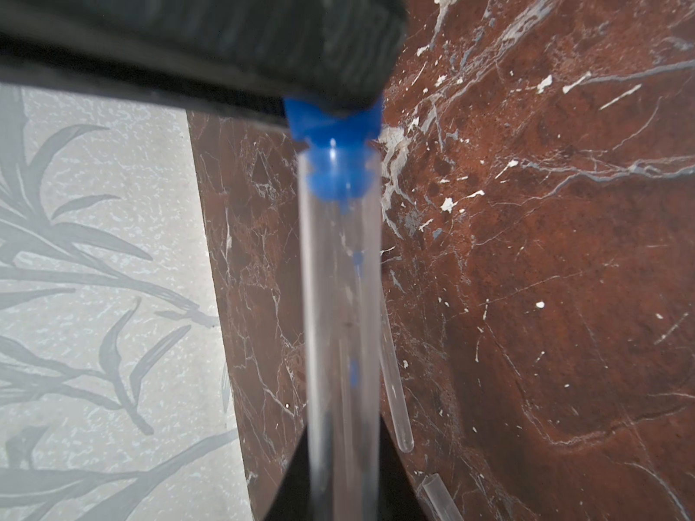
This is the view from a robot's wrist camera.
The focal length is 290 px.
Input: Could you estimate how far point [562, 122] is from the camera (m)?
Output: 0.159 meters
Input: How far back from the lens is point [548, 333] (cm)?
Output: 17.2 centimeters
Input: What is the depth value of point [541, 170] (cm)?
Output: 16.8 centimeters
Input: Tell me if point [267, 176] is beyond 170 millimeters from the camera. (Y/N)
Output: Y
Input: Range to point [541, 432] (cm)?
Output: 18.0 centimeters
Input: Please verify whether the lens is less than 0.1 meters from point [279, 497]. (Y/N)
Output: Y
